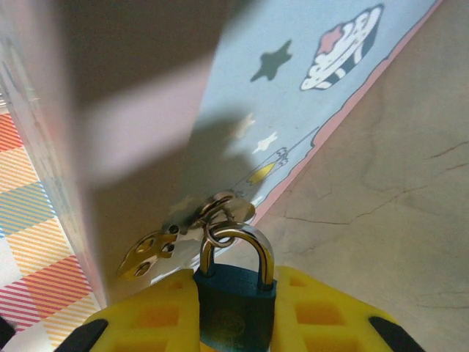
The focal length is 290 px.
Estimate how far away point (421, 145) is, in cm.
7.3
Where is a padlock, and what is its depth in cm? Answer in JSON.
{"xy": [237, 296], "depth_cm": 7.6}
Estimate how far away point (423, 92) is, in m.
0.068
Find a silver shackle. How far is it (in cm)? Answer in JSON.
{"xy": [227, 229], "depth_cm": 7.8}
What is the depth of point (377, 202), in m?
0.088
